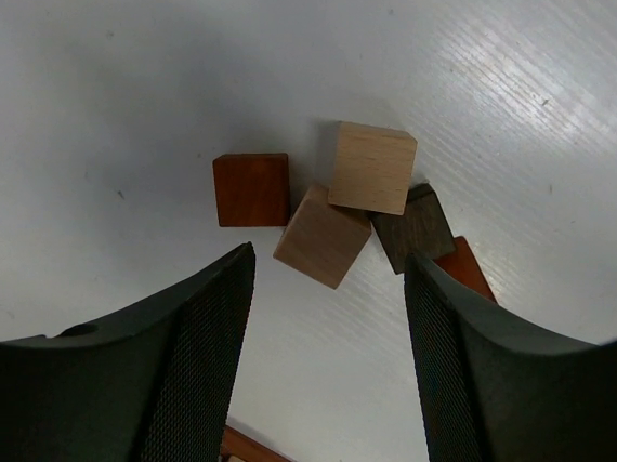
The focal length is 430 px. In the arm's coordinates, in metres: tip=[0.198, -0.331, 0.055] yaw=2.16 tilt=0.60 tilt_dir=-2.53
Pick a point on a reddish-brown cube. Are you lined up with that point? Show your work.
Reddish-brown cube: at (251, 189)
Going straight down, the gripper lands at: (331, 236)
Error right in the picture ≈ -0.034 m
Error up in the picture ≈ 0.016 m
Picture right, in the arm's axes = (cos(yaw), sin(yaw)) = (cos(2.16), sin(2.16)) = (-0.556, 0.831)
Picture up, in the arm's axes = (-sin(yaw), cos(yaw)) = (-0.831, -0.556)
Move = error right · picture right + error up · picture up = -0.034 · (-0.556, 0.831) + 0.016 · (-0.831, -0.556) = (0.006, -0.037) m
New position = tip + move = (0.198, -0.331) + (0.006, -0.037) = (0.204, -0.368) m
Distance to move = √(0.006² + (-0.037)²) = 0.037 m
Lined up (within 0.02 m)? 0.037 ≥ 0.02, so no
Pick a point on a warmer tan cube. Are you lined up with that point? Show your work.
Warmer tan cube: at (323, 236)
Going straight down, the gripper lands at: (331, 236)
Error right in the picture ≈ -0.003 m
Error up in the picture ≈ 0.001 m
Picture right, in the arm's axes = (cos(yaw), sin(yaw)) = (cos(2.16), sin(2.16)) = (-0.556, 0.831)
Picture up, in the arm's axes = (-sin(yaw), cos(yaw)) = (-0.831, -0.556)
Move = error right · picture right + error up · picture up = -0.003 · (-0.556, 0.831) + 0.001 · (-0.831, -0.556) = (0.001, -0.003) m
New position = tip + move = (0.198, -0.331) + (0.001, -0.003) = (0.199, -0.334) m
Distance to move = √(0.001² + (-0.003)²) = 0.003 m
Lined up (within 0.02 m)? 0.003 < 0.02, so yes
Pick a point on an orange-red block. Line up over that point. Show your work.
Orange-red block: at (468, 268)
Going straight down, the gripper lands at: (331, 236)
Error right in the picture ≈ 0.060 m
Error up in the picture ≈ -0.021 m
Picture right, in the arm's axes = (cos(yaw), sin(yaw)) = (cos(2.16), sin(2.16)) = (-0.556, 0.831)
Picture up, in the arm's axes = (-sin(yaw), cos(yaw)) = (-0.831, -0.556)
Move = error right · picture right + error up · picture up = 0.060 · (-0.556, 0.831) + (-0.021) · (-0.831, -0.556) = (-0.016, 0.062) m
New position = tip + move = (0.198, -0.331) + (-0.016, 0.062) = (0.182, -0.269) m
Distance to move = √((-0.016)² + 0.062²) = 0.064 m
Lined up before the move (within 0.02 m)? 0.064 ≥ 0.02, so no
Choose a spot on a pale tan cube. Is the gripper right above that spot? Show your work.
Pale tan cube: at (373, 167)
Going straight down, the gripper lands at: (331, 236)
Error right in the picture ≈ 0.016 m
Error up in the picture ≈ 0.029 m
Picture right, in the arm's axes = (cos(yaw), sin(yaw)) = (cos(2.16), sin(2.16)) = (-0.556, 0.831)
Picture up, in the arm's axes = (-sin(yaw), cos(yaw)) = (-0.831, -0.556)
Move = error right · picture right + error up · picture up = 0.016 · (-0.556, 0.831) + 0.029 · (-0.831, -0.556) = (-0.033, -0.003) m
New position = tip + move = (0.198, -0.331) + (-0.033, -0.003) = (0.165, -0.334) m
Distance to move = √((-0.033)² + (-0.003)²) = 0.033 m
Lined up (within 0.02 m)? 0.033 ≥ 0.02, so no
